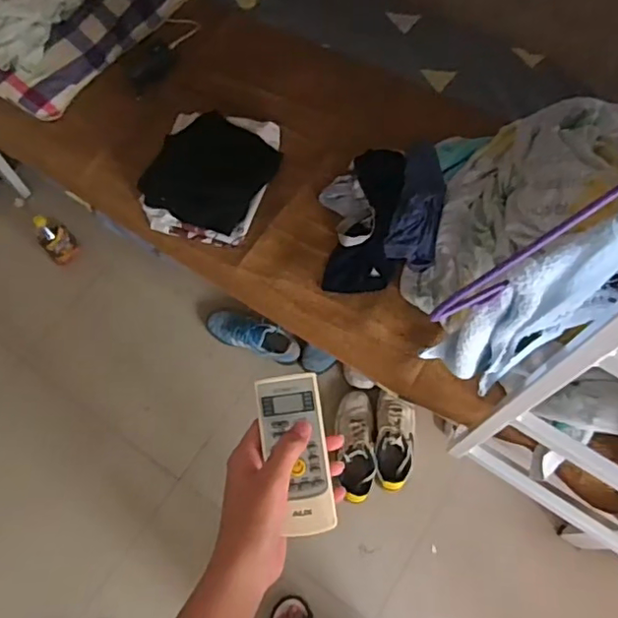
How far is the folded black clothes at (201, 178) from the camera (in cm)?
129.9
